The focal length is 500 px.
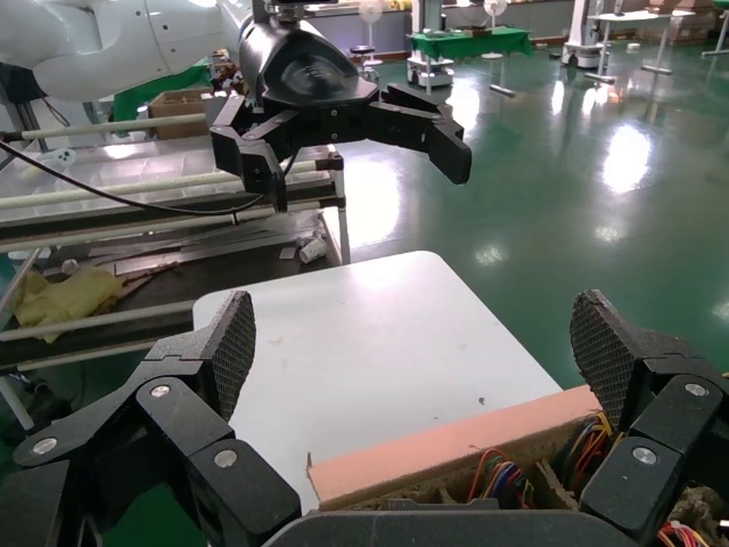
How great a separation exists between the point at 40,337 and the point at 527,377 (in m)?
1.314

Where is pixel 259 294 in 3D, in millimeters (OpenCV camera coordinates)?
(-216, 44, 1031)

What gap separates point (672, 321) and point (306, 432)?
1.909 metres

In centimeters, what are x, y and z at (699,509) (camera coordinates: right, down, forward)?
(25.3, 17.8, 36.2)

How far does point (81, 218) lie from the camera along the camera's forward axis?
4.052 ft

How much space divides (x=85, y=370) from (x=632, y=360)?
2105 mm

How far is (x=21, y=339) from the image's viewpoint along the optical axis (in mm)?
1394

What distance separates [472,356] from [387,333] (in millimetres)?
158

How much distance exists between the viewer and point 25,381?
1682 mm

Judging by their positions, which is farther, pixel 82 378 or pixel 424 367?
pixel 82 378

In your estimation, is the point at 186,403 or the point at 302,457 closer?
the point at 186,403

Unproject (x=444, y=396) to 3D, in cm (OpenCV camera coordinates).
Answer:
(12.6, 19.2, 77.2)

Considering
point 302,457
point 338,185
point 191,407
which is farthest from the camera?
point 338,185

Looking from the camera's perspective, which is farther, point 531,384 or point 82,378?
point 82,378

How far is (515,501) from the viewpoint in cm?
36.9

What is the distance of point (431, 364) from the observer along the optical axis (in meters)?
0.833

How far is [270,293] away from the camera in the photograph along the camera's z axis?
1028mm

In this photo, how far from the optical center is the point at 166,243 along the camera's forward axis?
179.7cm

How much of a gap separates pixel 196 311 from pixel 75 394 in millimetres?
1071

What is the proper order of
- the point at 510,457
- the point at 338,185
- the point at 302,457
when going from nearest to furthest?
the point at 510,457 → the point at 302,457 → the point at 338,185

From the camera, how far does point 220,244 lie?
176.9 centimetres

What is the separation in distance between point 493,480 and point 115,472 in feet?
1.090

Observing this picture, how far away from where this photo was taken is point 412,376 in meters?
0.811
